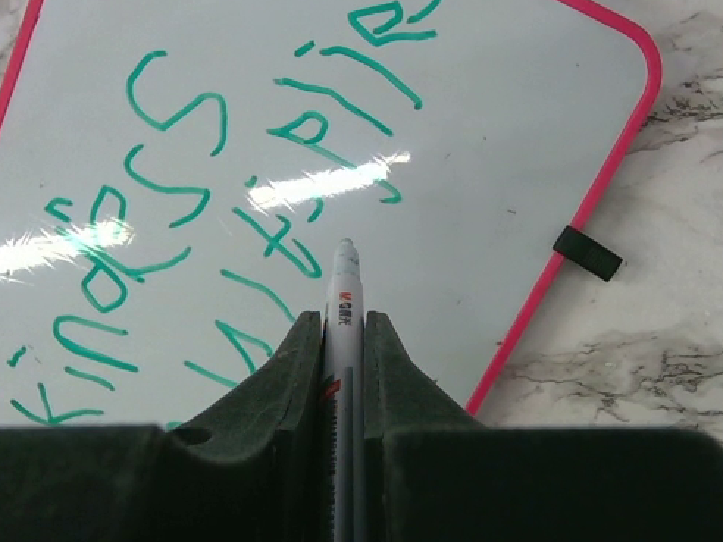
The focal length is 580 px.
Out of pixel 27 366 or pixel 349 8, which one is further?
pixel 27 366

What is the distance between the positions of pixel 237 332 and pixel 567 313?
0.551ft

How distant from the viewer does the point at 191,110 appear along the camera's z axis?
272 mm

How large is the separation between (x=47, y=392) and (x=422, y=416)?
0.296 metres

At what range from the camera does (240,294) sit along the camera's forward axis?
0.290 metres

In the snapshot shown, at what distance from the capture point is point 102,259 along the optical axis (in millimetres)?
294

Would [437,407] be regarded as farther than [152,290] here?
No

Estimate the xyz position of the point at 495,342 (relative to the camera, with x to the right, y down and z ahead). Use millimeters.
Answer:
(65, 35, 280)

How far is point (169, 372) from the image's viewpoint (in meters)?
0.303

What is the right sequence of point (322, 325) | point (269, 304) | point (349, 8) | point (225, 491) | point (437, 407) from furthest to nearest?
1. point (269, 304)
2. point (349, 8)
3. point (322, 325)
4. point (437, 407)
5. point (225, 491)

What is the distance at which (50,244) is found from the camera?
0.967 feet

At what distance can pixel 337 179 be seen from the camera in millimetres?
271

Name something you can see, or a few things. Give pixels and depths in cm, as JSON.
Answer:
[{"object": "slim white marker pen", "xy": [343, 278], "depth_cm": 15.6}]

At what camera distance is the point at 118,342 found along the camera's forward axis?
0.303 m

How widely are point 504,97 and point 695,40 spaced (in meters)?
0.101

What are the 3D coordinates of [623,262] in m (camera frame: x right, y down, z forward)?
(0.128, -0.004, 0.278)

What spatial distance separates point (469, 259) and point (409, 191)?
0.141ft

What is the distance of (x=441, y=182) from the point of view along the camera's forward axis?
0.266 metres
